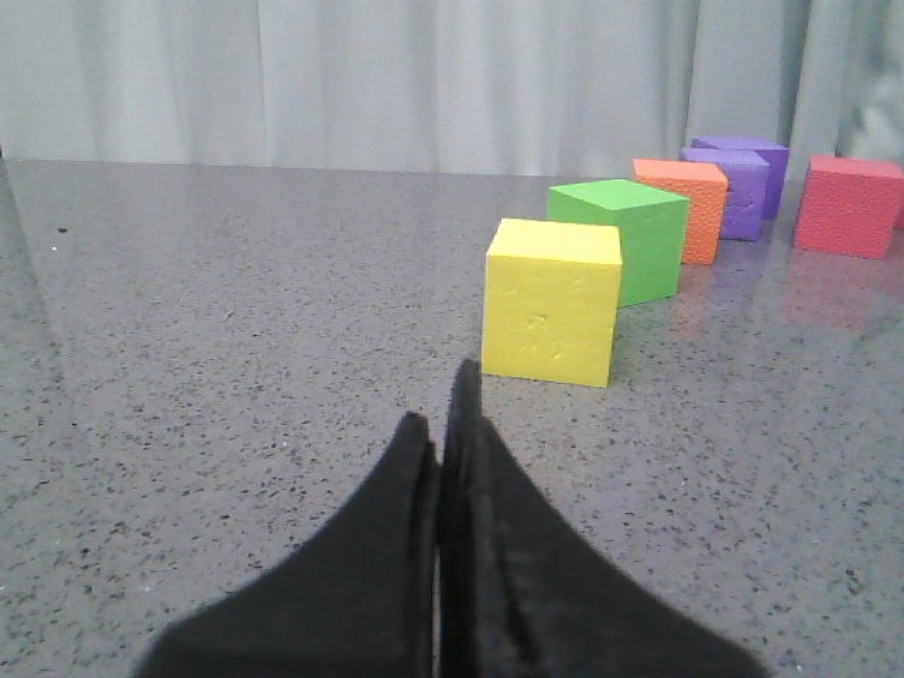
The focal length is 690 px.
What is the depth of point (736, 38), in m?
0.683
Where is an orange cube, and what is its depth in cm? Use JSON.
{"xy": [701, 182], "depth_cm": 46.8}
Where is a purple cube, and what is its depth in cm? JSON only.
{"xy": [745, 170], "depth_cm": 52.2}
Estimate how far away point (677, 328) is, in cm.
39.1
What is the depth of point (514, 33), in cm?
70.3
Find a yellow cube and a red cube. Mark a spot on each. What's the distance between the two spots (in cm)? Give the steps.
Yellow cube: pixel (554, 274), depth ≈ 30.7 cm
Red cube: pixel (852, 197), depth ≈ 50.1 cm
Difference across the image ≈ 25.0 cm
Depth difference = 50.1 − 30.7 = 19.4 cm
Distance = √(difference across the image² + depth difference²) = √(25.0² + 19.4²) = 31.6 cm
